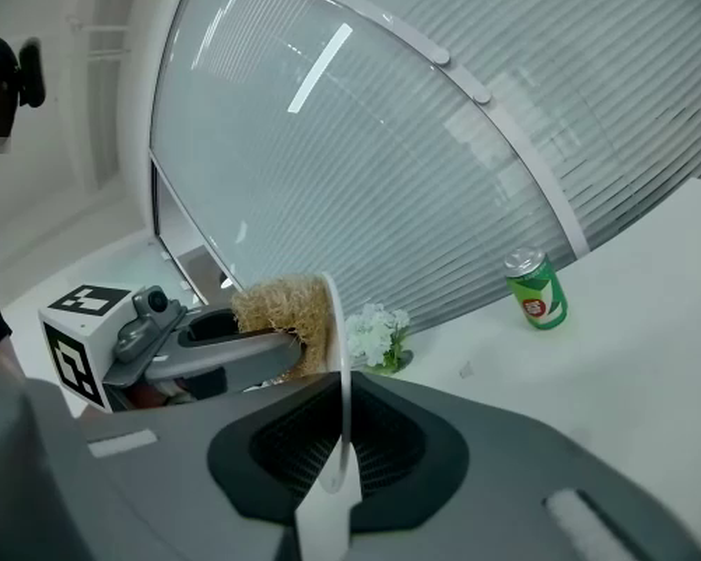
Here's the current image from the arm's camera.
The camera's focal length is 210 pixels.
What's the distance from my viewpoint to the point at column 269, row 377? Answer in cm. 12.2 cm.
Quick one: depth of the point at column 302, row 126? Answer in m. 0.439 m.
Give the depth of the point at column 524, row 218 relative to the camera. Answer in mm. 327 mm.
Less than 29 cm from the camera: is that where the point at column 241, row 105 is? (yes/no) No.
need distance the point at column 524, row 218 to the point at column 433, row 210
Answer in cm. 18.2 cm.
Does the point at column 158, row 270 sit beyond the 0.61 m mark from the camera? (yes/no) Yes.
